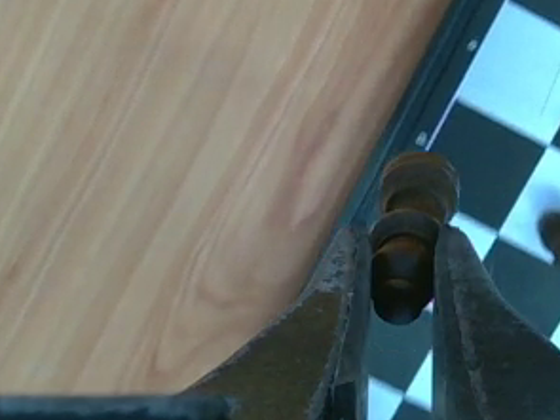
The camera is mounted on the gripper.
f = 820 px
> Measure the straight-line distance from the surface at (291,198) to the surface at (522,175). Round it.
9 centimetres
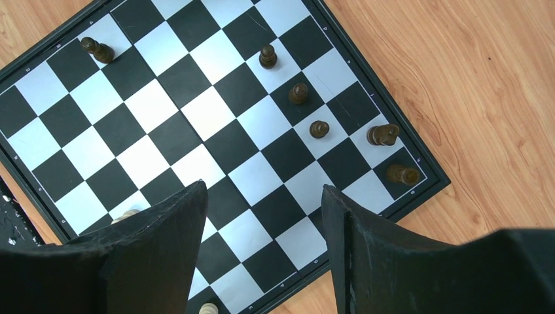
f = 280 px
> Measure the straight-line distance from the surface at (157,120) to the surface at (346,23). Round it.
20 centimetres
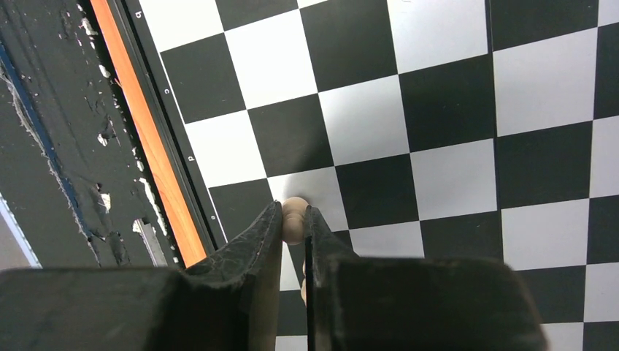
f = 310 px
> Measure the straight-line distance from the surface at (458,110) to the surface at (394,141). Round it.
3 centimetres
